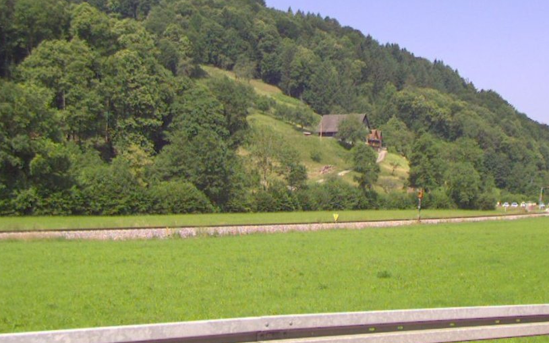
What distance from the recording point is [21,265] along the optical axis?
32047 mm

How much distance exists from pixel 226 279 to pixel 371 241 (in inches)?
936

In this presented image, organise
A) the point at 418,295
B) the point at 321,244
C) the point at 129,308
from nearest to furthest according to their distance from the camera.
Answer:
the point at 129,308
the point at 418,295
the point at 321,244

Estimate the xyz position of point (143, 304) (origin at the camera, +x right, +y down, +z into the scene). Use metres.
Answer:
(-4.51, 4.42, 22.64)

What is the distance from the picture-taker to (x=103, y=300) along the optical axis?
23483 mm

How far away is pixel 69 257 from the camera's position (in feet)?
118

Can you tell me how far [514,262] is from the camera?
126 feet

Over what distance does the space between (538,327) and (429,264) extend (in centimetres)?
3039

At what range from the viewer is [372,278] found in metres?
30.3

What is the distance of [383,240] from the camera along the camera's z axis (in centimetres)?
5168

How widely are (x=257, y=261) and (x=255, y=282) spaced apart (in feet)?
26.7

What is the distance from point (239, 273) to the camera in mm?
30876

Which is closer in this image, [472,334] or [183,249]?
[472,334]

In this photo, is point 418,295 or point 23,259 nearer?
point 418,295

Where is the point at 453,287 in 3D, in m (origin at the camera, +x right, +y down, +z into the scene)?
(7.76, 4.81, 28.33)

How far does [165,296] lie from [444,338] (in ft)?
65.2

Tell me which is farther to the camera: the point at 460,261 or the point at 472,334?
the point at 460,261

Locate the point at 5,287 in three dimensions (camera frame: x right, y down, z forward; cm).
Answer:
(-1047, 436, 2568)

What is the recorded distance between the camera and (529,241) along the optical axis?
5321cm

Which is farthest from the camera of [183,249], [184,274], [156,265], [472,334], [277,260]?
[183,249]

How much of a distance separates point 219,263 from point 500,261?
1665 cm

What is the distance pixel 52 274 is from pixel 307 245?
21.1 m

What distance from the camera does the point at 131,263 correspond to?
34.4 m
